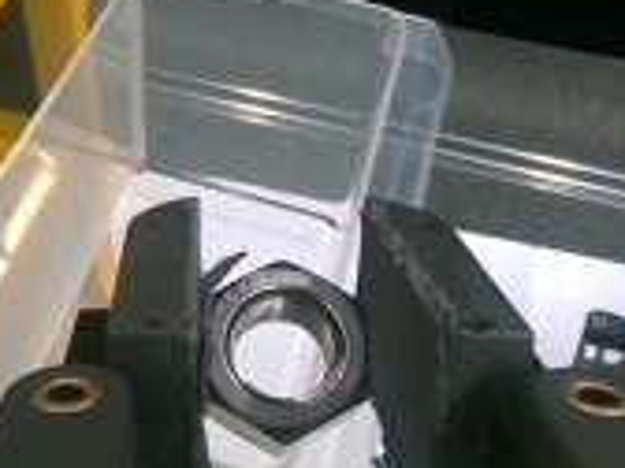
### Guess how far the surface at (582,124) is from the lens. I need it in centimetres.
Looks like 160.3 cm.

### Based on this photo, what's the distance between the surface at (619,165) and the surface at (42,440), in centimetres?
The distance is about 160.9 cm.

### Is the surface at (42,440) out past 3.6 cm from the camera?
yes

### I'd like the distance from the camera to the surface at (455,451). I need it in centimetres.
Around 7.7 cm.

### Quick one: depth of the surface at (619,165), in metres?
Its depth is about 1.557 m.

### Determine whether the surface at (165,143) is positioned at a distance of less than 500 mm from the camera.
yes

